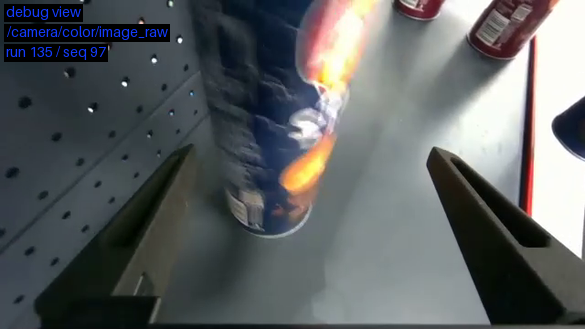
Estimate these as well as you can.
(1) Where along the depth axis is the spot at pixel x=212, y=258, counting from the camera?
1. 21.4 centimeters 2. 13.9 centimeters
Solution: 1
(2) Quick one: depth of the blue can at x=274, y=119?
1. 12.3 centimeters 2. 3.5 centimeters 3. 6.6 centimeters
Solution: 1
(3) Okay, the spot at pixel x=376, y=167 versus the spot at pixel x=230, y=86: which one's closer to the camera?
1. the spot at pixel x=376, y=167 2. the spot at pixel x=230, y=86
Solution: 2
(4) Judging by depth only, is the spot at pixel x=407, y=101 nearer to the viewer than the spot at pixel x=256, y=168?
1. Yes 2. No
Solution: 2
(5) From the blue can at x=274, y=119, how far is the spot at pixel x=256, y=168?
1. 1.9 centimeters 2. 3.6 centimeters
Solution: 2
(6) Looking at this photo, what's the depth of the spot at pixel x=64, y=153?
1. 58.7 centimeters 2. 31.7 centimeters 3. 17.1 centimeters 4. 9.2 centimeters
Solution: 3
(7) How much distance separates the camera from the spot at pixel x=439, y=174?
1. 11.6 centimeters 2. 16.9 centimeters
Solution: 1
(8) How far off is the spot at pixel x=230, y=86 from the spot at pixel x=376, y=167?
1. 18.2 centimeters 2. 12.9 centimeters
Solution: 1
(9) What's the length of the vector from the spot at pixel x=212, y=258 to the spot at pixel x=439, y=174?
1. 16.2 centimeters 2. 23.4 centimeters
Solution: 1
